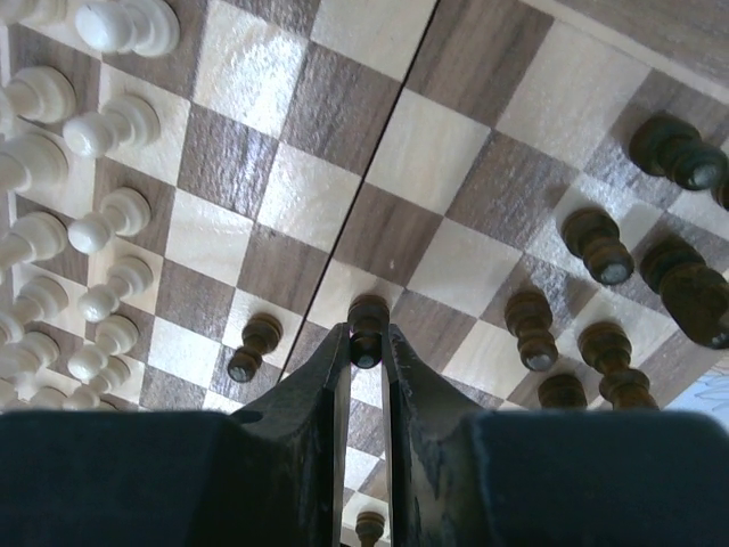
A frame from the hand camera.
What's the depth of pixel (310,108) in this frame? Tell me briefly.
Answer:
Roughly 5.3in from the viewpoint.
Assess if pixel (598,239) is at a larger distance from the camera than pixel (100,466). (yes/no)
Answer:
yes
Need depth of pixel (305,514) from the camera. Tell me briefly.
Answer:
Close to 2.5in.
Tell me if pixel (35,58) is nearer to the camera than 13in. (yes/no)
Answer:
yes
